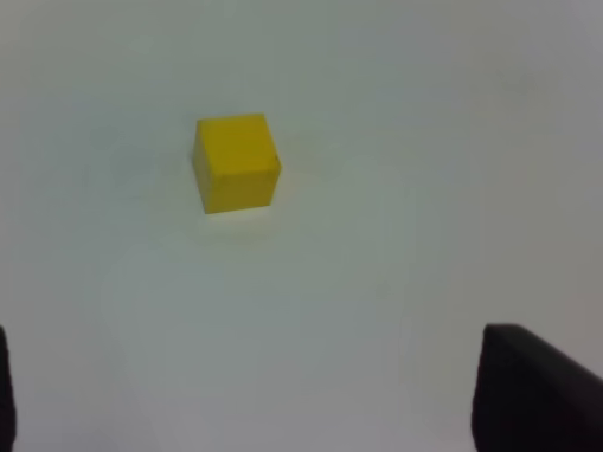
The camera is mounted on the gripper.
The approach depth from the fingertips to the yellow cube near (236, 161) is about 231 mm.
